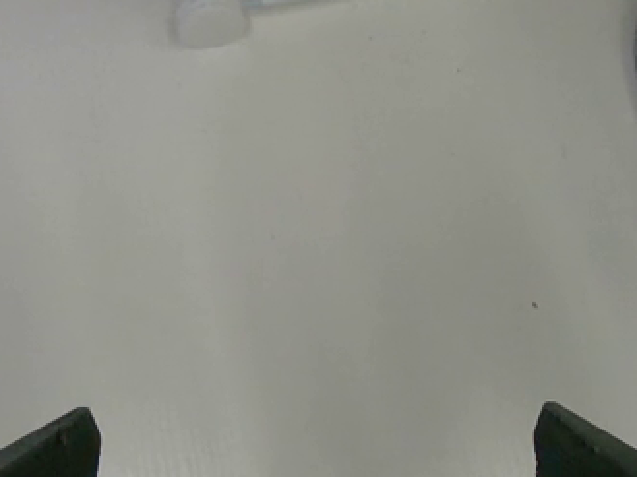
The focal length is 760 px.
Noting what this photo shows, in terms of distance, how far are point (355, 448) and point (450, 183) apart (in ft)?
0.492

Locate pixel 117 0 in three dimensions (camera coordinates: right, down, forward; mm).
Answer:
(-113, -131, 441)

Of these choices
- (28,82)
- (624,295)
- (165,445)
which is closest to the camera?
(165,445)

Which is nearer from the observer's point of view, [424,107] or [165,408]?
[165,408]

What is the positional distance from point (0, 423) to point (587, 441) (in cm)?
32.7

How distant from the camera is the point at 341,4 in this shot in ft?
1.456

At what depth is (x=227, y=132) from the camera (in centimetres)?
41.9

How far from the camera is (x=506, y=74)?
0.434m

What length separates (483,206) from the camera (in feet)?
1.346

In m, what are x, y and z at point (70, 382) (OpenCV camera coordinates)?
(-0.125, 0.073, 0.376)

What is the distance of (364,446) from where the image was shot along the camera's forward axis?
37.0 centimetres

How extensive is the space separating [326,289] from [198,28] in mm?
157

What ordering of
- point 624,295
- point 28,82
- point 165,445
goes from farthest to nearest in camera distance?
point 28,82
point 624,295
point 165,445

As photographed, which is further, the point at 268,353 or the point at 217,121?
the point at 217,121

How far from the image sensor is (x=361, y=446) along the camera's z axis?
14.57 inches

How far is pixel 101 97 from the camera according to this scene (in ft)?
1.388

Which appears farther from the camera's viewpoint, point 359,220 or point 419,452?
point 359,220

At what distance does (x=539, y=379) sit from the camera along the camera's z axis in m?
0.383

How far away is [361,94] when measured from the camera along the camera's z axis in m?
0.428

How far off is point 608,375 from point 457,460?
0.091 m

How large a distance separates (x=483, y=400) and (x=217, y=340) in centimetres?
13.8

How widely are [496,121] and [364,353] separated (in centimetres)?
14.8

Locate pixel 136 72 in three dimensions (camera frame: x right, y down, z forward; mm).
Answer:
(-100, -89, 428)
